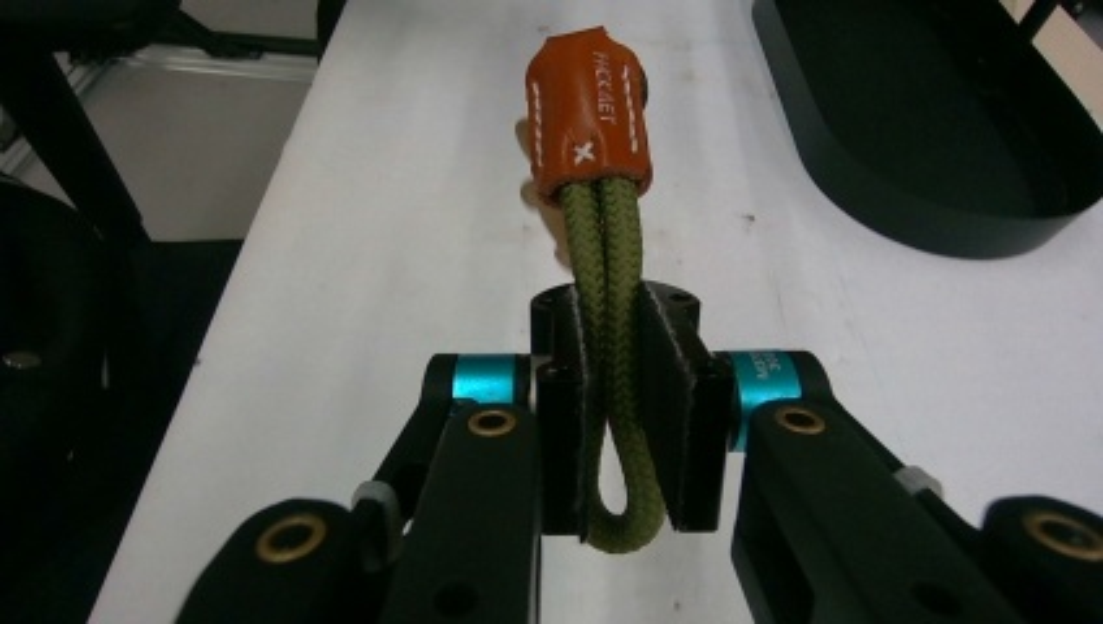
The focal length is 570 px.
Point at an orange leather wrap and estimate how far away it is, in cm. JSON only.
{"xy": [584, 76], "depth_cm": 9.2}
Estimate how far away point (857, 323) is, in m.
0.264
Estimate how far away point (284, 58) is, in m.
1.496
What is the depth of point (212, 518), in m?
0.203
